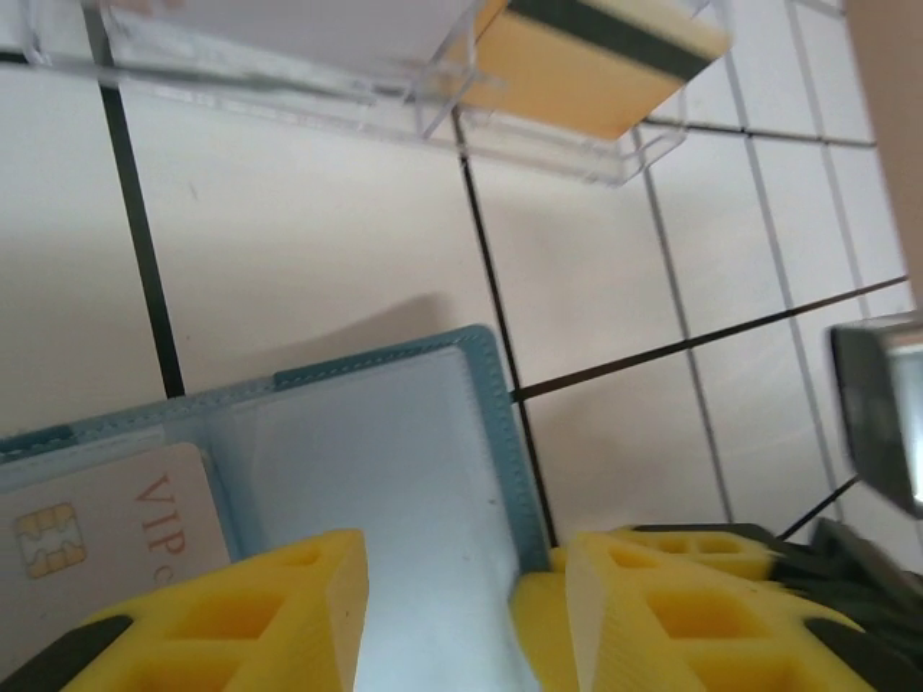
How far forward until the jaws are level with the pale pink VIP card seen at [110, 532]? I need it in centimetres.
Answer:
Approximately 1.1 centimetres.
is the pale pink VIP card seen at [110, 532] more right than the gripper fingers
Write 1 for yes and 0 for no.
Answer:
0
